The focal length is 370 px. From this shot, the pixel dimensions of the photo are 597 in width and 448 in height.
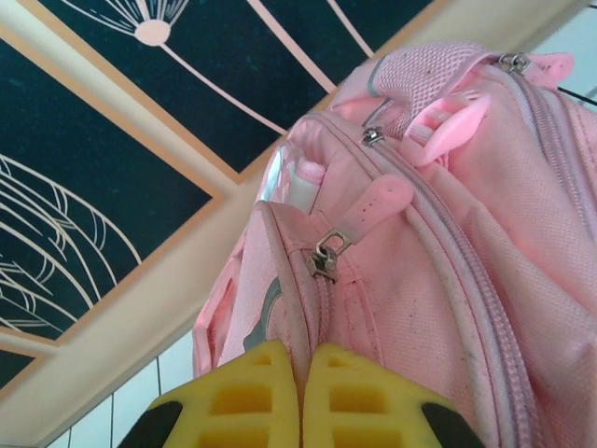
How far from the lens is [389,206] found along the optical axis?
10.9 cm

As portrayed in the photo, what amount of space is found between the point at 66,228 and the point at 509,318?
0.443m

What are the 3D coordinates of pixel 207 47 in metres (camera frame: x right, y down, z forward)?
(-0.084, -0.169, 0.347)

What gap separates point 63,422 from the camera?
1.947 feet

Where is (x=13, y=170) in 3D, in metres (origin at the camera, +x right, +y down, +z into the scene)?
(-0.276, -0.054, 0.356)

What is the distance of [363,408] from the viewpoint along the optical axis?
0.070 meters

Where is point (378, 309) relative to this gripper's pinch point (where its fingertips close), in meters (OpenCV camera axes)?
(0.022, -0.010, 0.014)

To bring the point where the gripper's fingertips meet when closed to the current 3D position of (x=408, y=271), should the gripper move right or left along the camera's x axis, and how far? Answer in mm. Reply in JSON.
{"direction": "right", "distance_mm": 31}

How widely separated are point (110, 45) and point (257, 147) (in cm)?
17.2

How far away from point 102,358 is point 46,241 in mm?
228

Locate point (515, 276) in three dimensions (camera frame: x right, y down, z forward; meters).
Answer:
(0.061, 0.014, 0.103)

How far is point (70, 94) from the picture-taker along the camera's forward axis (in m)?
0.333

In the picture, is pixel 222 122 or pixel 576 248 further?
pixel 222 122

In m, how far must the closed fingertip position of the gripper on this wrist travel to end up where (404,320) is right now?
0.031

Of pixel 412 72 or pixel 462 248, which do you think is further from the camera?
pixel 412 72

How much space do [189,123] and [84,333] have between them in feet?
1.117

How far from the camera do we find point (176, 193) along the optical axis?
428mm

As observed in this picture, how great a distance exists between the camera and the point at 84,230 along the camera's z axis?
418 millimetres

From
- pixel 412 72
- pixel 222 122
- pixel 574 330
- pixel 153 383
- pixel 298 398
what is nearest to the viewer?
pixel 298 398

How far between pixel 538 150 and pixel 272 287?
9.9cm

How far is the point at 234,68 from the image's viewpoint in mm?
366

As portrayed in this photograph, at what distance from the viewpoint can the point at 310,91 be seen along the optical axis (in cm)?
40.5

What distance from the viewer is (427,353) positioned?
97 mm

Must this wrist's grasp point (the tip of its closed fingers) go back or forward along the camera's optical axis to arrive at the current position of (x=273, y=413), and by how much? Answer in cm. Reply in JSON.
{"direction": "back", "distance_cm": 3.3}

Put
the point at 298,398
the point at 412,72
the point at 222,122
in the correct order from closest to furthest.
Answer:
the point at 298,398 → the point at 412,72 → the point at 222,122

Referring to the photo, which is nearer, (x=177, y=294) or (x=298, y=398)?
(x=298, y=398)

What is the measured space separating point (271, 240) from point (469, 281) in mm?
56
